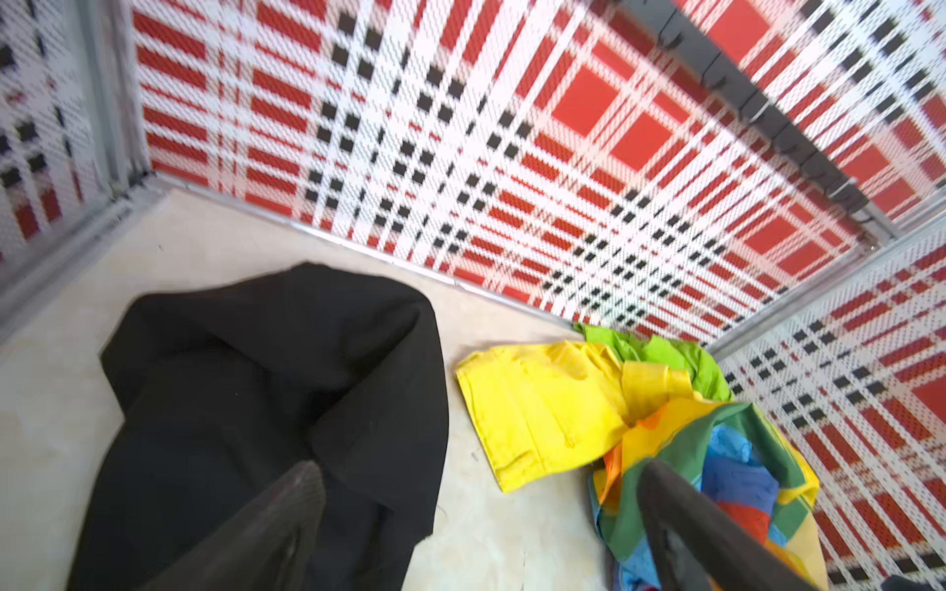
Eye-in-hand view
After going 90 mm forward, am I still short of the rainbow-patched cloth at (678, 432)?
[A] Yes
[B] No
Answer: A
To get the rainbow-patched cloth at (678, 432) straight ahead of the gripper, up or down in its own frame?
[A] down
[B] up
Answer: A
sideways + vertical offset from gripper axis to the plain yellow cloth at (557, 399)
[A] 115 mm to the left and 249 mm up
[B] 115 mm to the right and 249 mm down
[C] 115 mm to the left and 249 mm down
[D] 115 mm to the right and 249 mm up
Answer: B
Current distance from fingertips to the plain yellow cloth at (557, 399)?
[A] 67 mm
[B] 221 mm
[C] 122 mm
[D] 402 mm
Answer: D
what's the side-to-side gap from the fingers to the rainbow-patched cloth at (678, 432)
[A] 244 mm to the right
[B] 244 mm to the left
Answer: A
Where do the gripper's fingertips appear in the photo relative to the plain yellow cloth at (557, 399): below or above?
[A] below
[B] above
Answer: A
